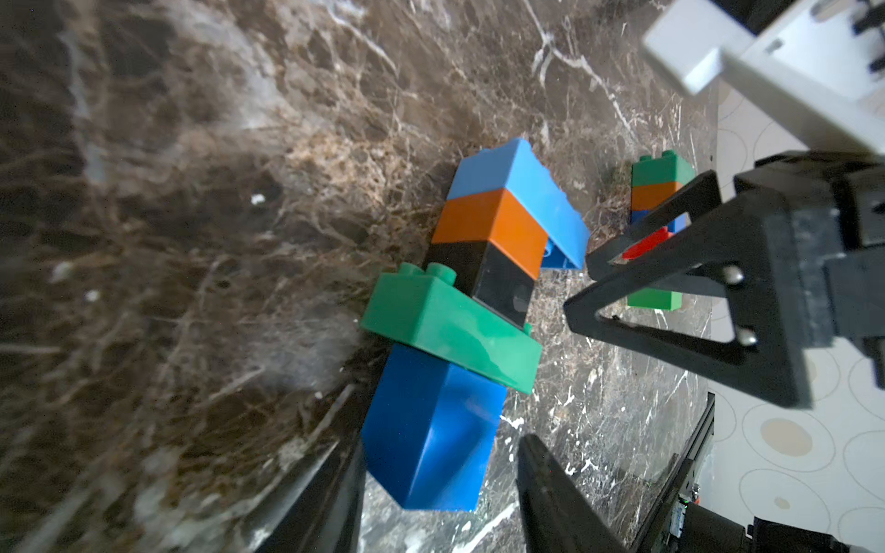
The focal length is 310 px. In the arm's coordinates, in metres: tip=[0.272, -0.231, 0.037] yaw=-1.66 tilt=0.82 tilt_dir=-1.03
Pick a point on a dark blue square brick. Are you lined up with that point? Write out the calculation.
Dark blue square brick: pixel (427, 406)
Where the gripper would land if it went straight down: (438, 452)
Offset right in the picture ≈ -0.005 m
Offset up in the picture ≈ 0.015 m
Picture right, in the arm's axes = (cos(yaw), sin(yaw)) = (cos(-1.66), sin(-1.66)) = (-0.089, -0.996)
Picture up, in the arm's axes = (-sin(yaw), cos(yaw)) = (0.996, -0.089)
Move = offset right × picture right + offset up × picture up = -0.005 × (-0.089, -0.996) + 0.015 × (0.996, -0.089) = (0.015, 0.004) m
Target = tip + move = (0.272, -0.231) + (0.015, 0.004) = (0.287, -0.227) m
Length of the move = √(0.015² + 0.004²) = 0.016 m
Lined up (within 0.02 m)? 0.016 < 0.02, so yes
